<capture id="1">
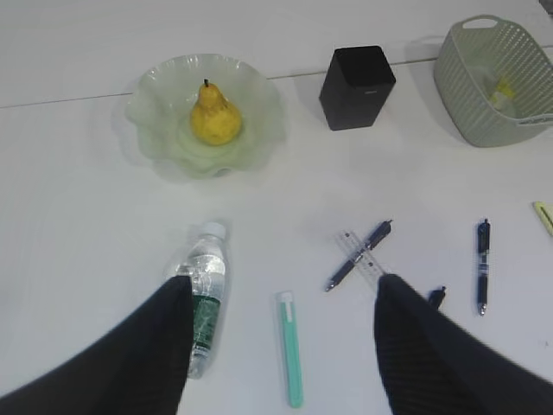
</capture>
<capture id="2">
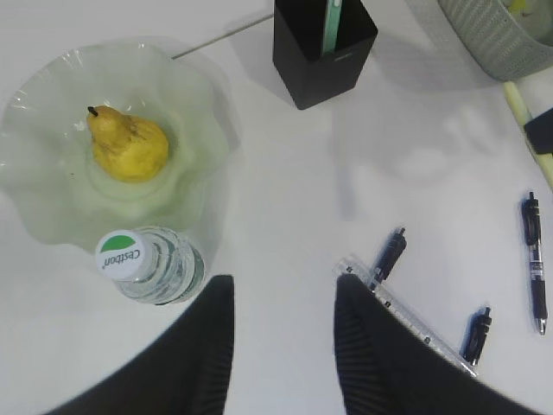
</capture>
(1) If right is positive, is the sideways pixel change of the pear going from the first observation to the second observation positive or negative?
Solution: negative
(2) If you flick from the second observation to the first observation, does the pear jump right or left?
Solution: right
